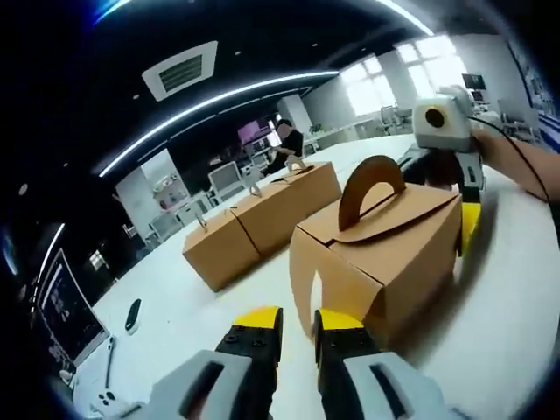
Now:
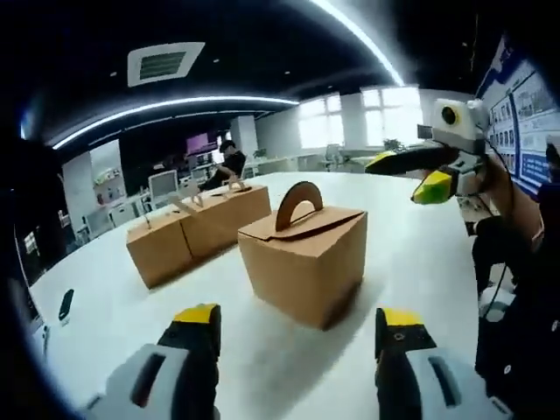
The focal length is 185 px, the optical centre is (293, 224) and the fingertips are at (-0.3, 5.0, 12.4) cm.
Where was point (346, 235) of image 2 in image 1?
[436, 236]
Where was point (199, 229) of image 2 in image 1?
[261, 222]
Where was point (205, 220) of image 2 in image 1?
[266, 211]
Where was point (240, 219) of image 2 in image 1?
[308, 201]
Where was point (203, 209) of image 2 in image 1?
[263, 200]
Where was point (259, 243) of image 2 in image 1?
[319, 248]
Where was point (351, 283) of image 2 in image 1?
[442, 279]
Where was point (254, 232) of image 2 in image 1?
[314, 229]
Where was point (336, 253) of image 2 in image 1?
[423, 259]
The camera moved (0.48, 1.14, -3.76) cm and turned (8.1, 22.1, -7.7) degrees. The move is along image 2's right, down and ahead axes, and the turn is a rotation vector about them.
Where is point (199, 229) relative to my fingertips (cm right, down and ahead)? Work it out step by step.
In image 1: (261, 222)
Lens distortion: too large to triangulate
Estimated depth ~ 27.5 cm
Right of the camera ~ -15.5 cm
Down from the camera ~ 0.9 cm
Offset = (right, down, depth) - fingertips = (-15.5, 0.9, 27.5) - (-0.3, 5.0, 12.4) = (-15.2, -4.1, 15.1) cm
Between the fingers? no
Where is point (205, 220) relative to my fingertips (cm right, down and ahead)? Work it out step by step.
In image 1: (266, 211)
Lens distortion: too large to triangulate
Estimated depth ~ 28.1 cm
Right of the camera ~ -14.6 cm
Down from the camera ~ -0.7 cm
Offset = (right, down, depth) - fingertips = (-14.6, -0.7, 28.1) - (-0.3, 5.0, 12.4) = (-14.3, -5.7, 15.7) cm
Between the fingers? no
